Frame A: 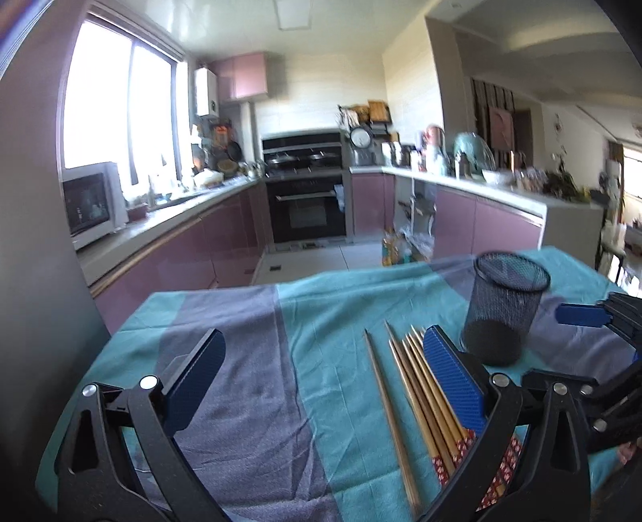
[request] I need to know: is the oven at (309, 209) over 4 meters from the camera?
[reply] Nope.
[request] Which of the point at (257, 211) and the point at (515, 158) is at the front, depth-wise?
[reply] point at (515, 158)
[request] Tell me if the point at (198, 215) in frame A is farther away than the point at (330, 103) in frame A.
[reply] Nope.
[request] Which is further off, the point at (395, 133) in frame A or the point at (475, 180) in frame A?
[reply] point at (395, 133) in frame A
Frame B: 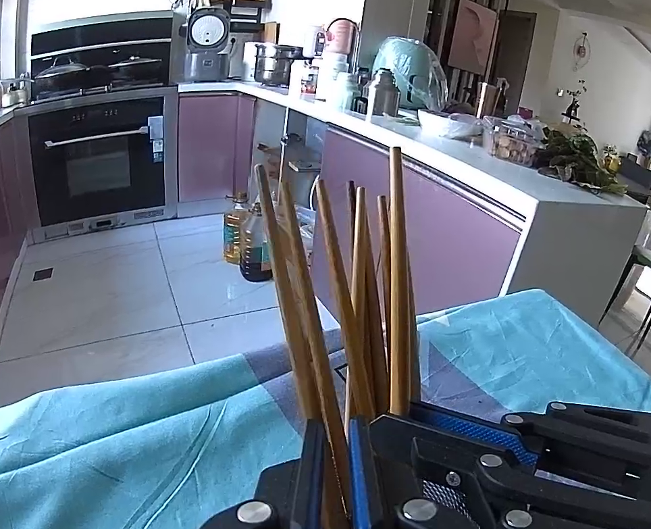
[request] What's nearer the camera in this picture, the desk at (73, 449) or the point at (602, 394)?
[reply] desk at (73, 449)
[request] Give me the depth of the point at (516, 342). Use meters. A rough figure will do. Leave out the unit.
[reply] 0.4
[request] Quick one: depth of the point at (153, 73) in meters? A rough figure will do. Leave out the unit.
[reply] 2.0
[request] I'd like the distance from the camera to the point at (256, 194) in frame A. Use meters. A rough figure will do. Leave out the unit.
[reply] 2.3
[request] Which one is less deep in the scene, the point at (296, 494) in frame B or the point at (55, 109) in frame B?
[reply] point at (296, 494) in frame B
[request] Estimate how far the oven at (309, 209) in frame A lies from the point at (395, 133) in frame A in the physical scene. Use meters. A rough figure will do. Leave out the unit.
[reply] 1.3
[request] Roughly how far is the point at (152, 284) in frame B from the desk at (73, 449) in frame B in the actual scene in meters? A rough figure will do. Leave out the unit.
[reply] 1.6
